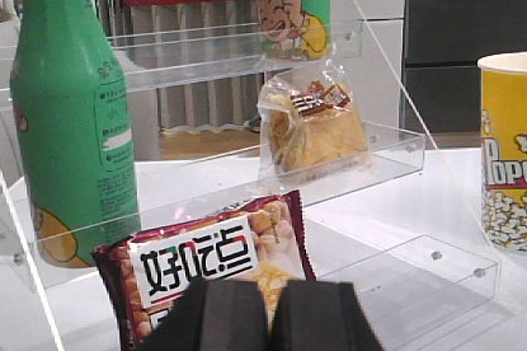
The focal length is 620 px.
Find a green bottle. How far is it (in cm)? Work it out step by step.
Position in the image: (69, 97)
Endpoints: (11, 90), (124, 76)
Span in the image = √((124 - 11)² + (90 - 76)²) = 114 px
Actual span ≈ 6.3 cm
Depth = focal length × actual span / span in the image = 620 × 6.3 / 114 = 34.3 cm
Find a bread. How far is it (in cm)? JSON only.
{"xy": [313, 129], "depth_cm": 48.3}
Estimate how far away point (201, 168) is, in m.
0.895
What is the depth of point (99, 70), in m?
0.356
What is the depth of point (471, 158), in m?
0.884
